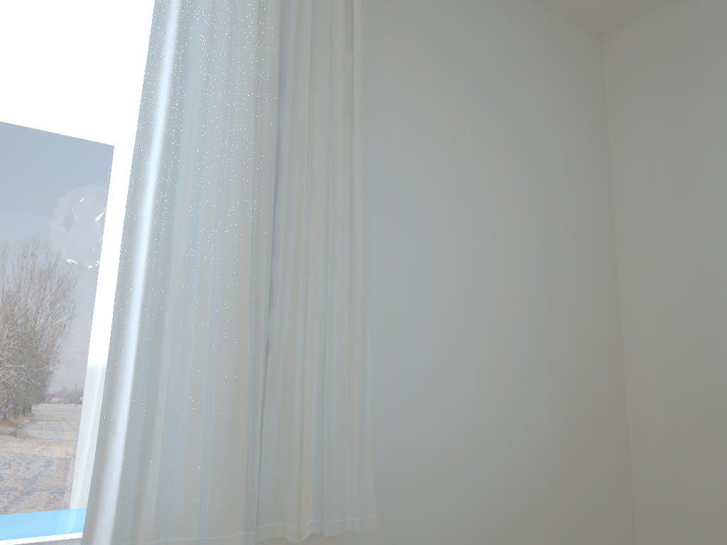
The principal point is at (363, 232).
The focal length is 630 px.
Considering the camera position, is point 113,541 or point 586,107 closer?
point 113,541

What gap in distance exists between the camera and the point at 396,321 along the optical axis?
2086 mm

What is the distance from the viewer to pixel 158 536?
1447mm

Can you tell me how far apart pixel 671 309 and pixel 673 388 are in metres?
0.32

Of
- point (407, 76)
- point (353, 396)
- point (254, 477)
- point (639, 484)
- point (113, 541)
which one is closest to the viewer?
point (113, 541)

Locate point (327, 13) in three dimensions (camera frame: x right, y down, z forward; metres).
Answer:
(-0.12, -0.73, 2.08)

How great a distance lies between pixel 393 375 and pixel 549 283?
0.86 meters

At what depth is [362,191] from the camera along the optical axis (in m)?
2.01

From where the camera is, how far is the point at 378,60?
7.37 ft

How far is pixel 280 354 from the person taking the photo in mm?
1749

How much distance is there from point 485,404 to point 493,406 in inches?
1.7

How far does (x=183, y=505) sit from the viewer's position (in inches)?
59.0

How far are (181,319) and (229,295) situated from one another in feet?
0.48

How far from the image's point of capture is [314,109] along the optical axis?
1.98 m

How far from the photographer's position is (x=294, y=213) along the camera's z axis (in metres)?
1.87

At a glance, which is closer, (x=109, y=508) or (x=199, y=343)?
(x=109, y=508)

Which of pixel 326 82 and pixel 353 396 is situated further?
pixel 326 82

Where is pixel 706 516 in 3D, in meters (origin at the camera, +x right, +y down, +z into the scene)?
(1.28, 1.06, 2.35)

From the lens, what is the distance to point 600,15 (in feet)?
9.53

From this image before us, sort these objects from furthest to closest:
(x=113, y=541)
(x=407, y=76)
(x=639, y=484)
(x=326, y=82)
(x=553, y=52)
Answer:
1. (x=553, y=52)
2. (x=639, y=484)
3. (x=407, y=76)
4. (x=326, y=82)
5. (x=113, y=541)

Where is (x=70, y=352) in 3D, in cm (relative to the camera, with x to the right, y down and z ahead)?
(-75, 31, 161)

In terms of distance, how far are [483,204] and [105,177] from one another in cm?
135

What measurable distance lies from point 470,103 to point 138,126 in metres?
1.31
